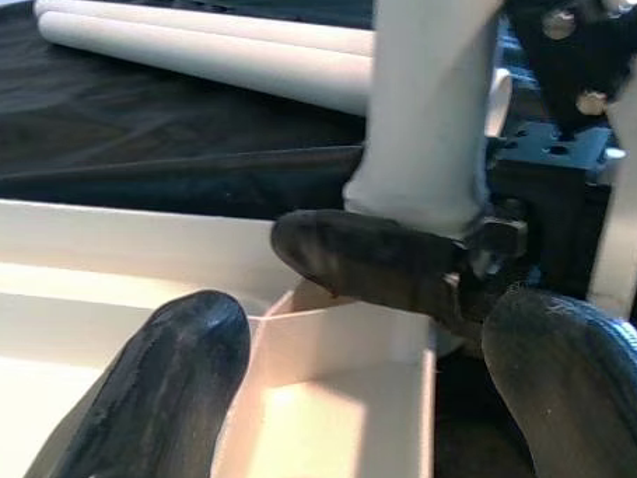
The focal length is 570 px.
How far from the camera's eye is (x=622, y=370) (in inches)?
2.63

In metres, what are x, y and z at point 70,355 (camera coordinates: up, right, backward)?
(-0.042, -0.088, -0.199)

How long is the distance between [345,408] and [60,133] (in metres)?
0.315

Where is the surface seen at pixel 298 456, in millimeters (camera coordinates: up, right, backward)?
(-67, -6, -170)

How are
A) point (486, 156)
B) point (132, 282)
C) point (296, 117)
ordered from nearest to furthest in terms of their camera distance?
point (486, 156)
point (132, 282)
point (296, 117)

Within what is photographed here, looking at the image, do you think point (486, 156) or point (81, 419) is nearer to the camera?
point (81, 419)

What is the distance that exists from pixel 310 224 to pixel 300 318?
31mm

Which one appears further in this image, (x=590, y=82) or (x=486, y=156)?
(x=486, y=156)

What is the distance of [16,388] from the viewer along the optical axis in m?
0.195

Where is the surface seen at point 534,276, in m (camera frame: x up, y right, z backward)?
(-0.011, 0.061, -0.157)

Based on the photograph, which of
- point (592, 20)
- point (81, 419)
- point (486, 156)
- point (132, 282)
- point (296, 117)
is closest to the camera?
point (81, 419)

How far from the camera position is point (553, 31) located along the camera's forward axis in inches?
5.04

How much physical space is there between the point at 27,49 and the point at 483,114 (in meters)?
0.520

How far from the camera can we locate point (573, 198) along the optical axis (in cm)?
14.6

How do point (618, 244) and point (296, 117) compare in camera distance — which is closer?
point (618, 244)

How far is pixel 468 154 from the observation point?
0.159 m

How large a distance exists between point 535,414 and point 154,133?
0.348m

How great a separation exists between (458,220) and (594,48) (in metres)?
0.057

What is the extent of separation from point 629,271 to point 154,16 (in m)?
0.447

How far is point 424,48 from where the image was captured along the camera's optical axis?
0.145 metres

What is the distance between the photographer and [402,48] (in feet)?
0.487

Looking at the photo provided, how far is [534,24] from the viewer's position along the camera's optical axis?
0.131m

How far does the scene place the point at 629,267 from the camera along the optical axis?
13.7 cm
